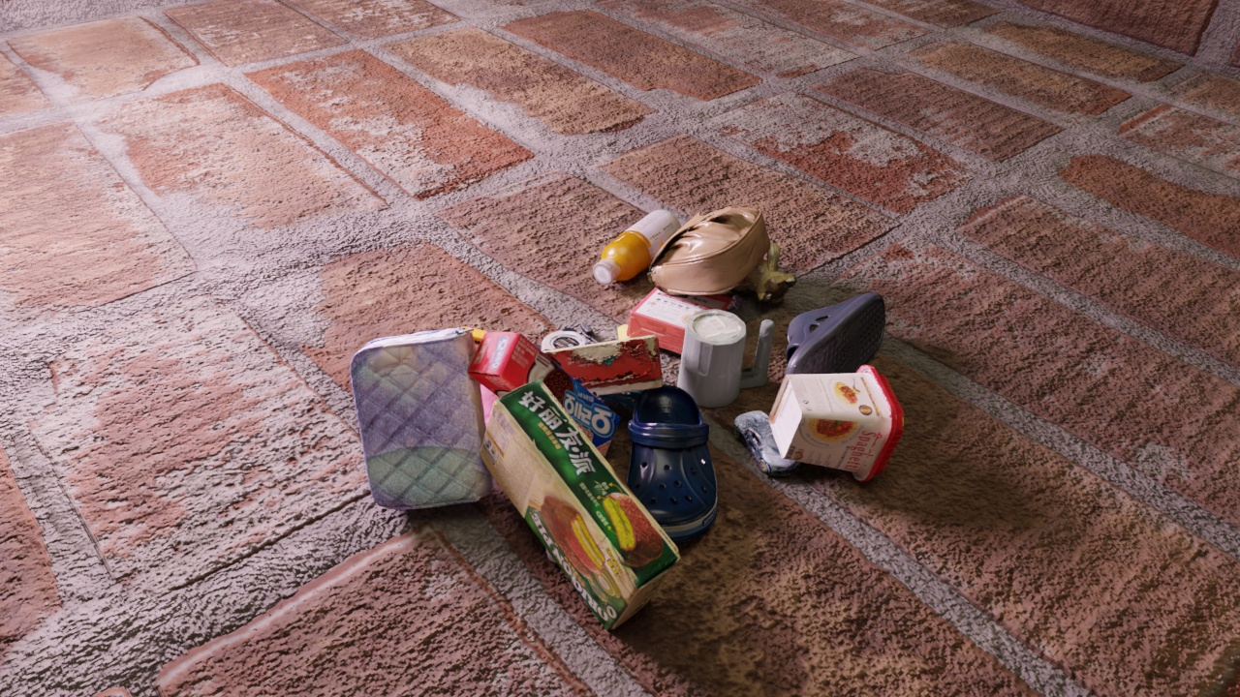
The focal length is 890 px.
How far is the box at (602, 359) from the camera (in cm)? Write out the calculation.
Edge pixels: (541, 350), (660, 356)
Physical size ≈ 14.9 cm
Size in pixels = √((660 − 541)² + (356 − 350)²) = 119 px
Depth = focal length × physical size / size in pixels = 890 × 14.9 / 119 = 111.4 cm
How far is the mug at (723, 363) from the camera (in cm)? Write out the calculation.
Edge pixels: (719, 309), (719, 407)
Physical size ≈ 12.8 cm
Size in pixels = 407 − 309 = 98 px
Depth = focal length × physical size / size in pixels = 890 × 12.8 / 98 = 116.2 cm
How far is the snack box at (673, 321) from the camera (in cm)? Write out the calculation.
Edge pixels: (641, 299), (729, 309)
Physical size ≈ 12.7 cm
Size in pixels = √((729 − 641)² + (309 − 299)²) = 89 px
Depth = focal length × physical size / size in pixels = 890 × 12.7 / 89 = 127.0 cm
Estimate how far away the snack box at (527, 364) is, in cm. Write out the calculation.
Edge pixels: (468, 373), (617, 417)
Physical size ≈ 17.7 cm
Size in pixels = √((617 − 468)² + (417 − 373)²) = 155 px
Depth = focal length × physical size / size in pixels = 890 × 17.7 / 155 = 101.6 cm
